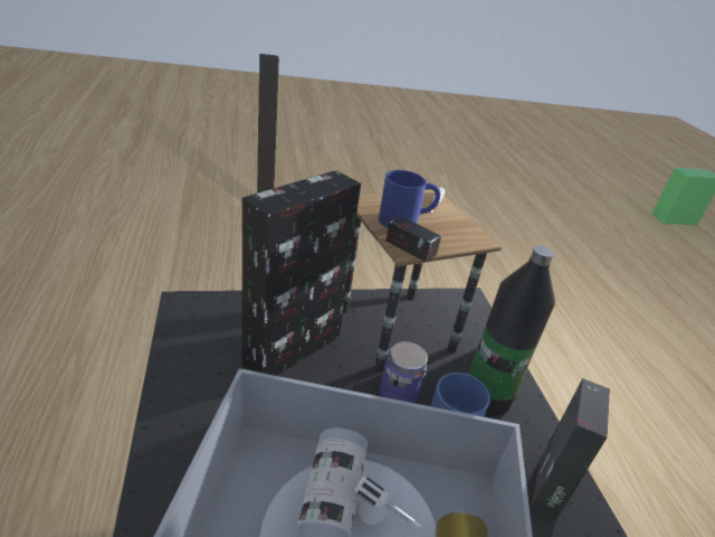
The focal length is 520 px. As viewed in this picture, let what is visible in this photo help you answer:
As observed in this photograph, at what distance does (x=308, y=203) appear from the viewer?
2.419ft

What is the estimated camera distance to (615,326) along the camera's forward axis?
224.1 centimetres

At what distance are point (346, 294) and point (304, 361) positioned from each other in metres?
0.166

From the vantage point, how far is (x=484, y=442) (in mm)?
730

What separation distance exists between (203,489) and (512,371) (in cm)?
47.7

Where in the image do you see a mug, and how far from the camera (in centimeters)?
(404, 197), 81.0 centimeters

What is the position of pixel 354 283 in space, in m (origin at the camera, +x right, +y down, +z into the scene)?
(-0.010, 0.067, 2.264)

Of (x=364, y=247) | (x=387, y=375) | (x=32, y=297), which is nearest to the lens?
(x=387, y=375)

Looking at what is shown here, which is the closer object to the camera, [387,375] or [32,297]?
[387,375]

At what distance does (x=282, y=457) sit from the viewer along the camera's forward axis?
761 millimetres

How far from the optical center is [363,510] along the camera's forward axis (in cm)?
66.9

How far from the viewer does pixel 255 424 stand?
788mm

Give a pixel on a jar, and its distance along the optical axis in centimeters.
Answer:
[403, 373], 81.6 centimeters

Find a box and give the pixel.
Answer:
[295,269]

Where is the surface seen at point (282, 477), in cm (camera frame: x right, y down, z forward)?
(-10.5, 29.3, 73.4)

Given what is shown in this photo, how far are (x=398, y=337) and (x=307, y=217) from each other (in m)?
0.364

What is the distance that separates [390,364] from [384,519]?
0.752 feet

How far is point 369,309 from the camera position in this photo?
1.068 metres

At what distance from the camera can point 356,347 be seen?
3.187ft

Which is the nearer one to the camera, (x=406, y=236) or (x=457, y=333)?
(x=406, y=236)
